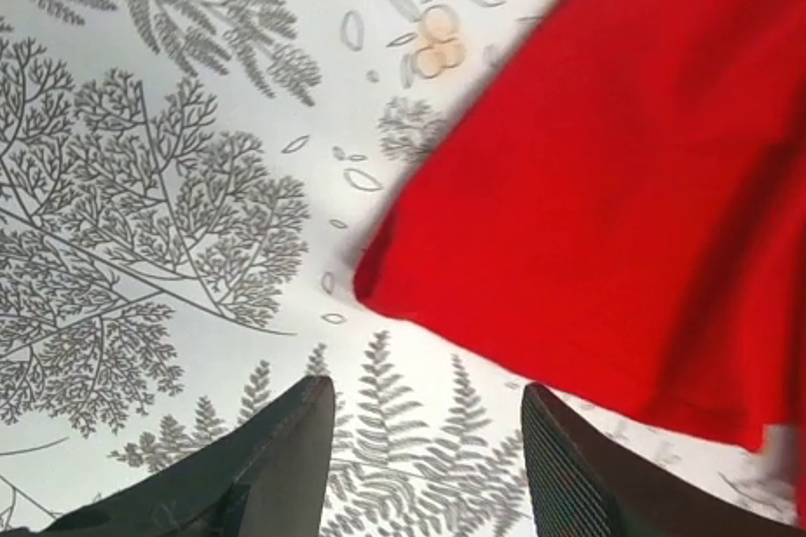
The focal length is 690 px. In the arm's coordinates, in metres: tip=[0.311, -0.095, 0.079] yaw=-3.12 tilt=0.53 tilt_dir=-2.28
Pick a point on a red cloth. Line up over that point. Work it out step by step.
Red cloth: pixel (710, 217)
Spot straight below the gripper: (354, 294)
Error right in the image: about 0.127 m
Error up in the image: about 0.005 m
Image right, in the arm's axes = (cos(yaw), sin(yaw)) = (cos(-3.12), sin(-3.12)) = (-1.000, -0.022)
Image up, in the arm's axes = (-sin(yaw), cos(yaw)) = (0.022, -1.000)
Move = error right * image right + error up * image up = 0.127 * (-1.000, -0.022) + 0.005 * (0.022, -1.000) = (-0.127, -0.008) m
Goal = tip + move = (0.311, -0.095) + (-0.127, -0.008) = (0.184, -0.103) m
Length of the move = sqrt((-0.127)^2 + (-0.008)^2) = 0.127 m
Lined up before moving (within 0.02 m)? 0.127 >= 0.02, so no
